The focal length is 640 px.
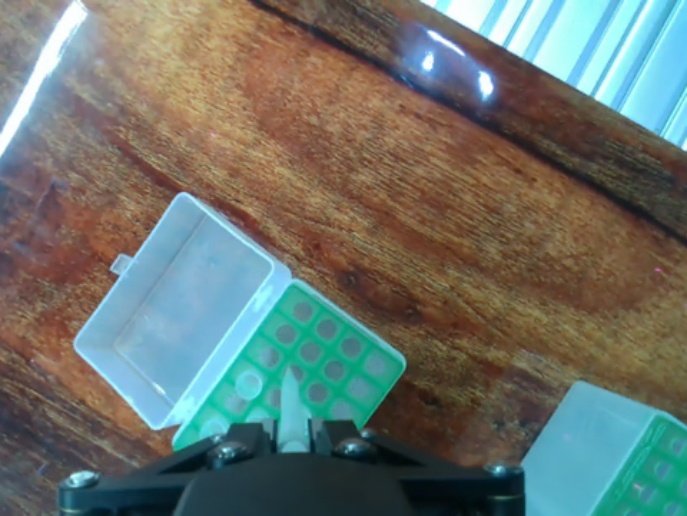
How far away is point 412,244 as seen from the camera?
1.695 ft

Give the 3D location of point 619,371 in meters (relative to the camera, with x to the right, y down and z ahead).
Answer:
(0.216, 0.089, 0.526)

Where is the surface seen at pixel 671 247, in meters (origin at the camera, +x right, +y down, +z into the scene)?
(0.257, -0.009, 0.528)

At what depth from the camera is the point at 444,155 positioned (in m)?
0.517

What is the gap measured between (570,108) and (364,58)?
0.167m

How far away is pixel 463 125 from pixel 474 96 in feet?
0.079

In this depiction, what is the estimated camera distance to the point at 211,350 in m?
0.506

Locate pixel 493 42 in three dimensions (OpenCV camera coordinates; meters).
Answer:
(0.118, -0.170, 0.519)

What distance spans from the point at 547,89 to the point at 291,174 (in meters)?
0.212

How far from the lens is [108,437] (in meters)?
0.504

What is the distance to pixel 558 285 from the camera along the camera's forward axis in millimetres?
523

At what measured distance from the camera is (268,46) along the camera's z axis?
0.508 m

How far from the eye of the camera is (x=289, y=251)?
0.511 metres

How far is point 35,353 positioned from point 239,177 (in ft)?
0.701

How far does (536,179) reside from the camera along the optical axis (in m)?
0.521

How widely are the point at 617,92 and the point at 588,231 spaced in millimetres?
112

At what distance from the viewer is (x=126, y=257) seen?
0.502 m

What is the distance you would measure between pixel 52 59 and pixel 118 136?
0.080 metres
